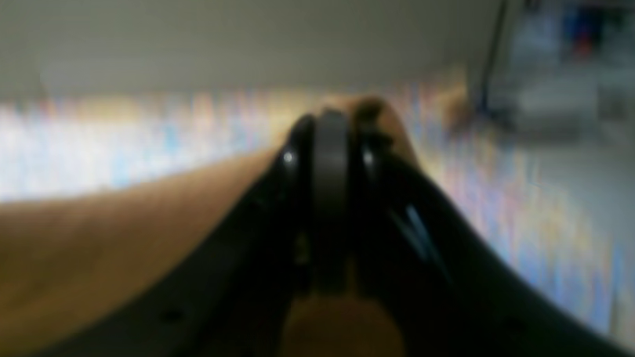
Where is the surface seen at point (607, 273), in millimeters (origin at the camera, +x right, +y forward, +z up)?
(253, 366, -83)

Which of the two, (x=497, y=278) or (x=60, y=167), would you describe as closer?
(x=497, y=278)

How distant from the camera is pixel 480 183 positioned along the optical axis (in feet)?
1.542

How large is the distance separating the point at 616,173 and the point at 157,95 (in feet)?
2.027

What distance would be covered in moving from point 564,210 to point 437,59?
1.002 ft

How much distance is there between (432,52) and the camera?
630 mm

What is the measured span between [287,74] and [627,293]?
48.6cm

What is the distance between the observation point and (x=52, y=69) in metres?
0.603

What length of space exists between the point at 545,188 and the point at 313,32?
36.3cm

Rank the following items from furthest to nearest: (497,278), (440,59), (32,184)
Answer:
(440,59) > (32,184) > (497,278)

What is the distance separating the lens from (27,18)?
0.559 m

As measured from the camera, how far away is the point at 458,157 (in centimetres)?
51.1

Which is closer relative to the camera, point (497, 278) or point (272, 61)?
point (497, 278)

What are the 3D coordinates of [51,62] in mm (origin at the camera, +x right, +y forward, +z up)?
(-363, 598, 160)

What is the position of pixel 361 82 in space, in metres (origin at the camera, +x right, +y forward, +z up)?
(0.069, 0.653, 0.148)

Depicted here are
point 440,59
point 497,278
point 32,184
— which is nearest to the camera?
point 497,278

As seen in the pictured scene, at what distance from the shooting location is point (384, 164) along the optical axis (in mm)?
89

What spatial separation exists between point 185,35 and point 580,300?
1.802ft

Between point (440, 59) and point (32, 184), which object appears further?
point (440, 59)

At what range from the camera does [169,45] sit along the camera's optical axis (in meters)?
0.594

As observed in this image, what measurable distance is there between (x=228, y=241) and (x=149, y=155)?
47.5cm

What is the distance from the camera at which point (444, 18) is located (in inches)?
23.66

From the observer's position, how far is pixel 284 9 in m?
0.577
